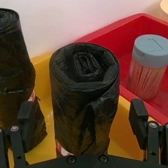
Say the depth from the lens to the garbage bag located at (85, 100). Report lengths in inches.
I'd say 4.9 inches.

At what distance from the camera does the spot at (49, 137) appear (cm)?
27.7 centimeters.

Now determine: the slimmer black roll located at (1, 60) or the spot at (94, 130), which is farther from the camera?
The slimmer black roll located at (1, 60) sits farther back.

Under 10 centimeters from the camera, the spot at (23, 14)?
no

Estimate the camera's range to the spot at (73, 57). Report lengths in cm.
Around 14.3 centimeters.

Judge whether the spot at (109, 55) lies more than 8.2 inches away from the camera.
no

